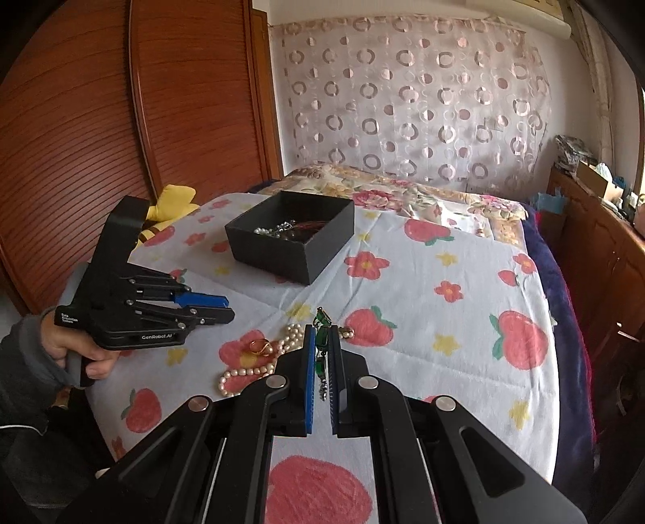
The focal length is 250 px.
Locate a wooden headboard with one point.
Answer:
[121, 121]

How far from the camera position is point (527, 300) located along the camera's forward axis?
0.228 metres

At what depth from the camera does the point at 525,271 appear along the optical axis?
26.8cm

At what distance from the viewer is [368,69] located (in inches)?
57.43

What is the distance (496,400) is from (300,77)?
242.1 cm

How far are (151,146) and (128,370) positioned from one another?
88.9 cm

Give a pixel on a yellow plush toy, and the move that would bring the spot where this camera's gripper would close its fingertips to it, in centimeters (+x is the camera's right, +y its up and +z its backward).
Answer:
(173, 201), offset (-47.7, 26.4, -54.6)

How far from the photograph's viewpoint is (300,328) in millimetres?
234

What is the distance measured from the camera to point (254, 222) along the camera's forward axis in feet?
1.130

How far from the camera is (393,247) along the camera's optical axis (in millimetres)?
332

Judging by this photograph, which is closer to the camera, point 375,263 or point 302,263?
point 302,263

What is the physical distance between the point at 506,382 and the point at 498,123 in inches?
79.67

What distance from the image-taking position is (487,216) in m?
0.941

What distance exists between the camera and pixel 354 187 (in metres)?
1.245

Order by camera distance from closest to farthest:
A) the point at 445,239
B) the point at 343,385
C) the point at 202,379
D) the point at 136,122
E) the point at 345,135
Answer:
the point at 343,385 < the point at 202,379 < the point at 445,239 < the point at 136,122 < the point at 345,135

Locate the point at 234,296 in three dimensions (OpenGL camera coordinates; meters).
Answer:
(-0.102, -0.029, -0.278)

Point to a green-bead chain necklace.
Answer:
[322, 350]

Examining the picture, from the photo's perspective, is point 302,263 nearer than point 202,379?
No

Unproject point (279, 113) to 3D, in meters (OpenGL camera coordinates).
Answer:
(-0.396, 1.507, -2.003)

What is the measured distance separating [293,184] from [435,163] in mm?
1248
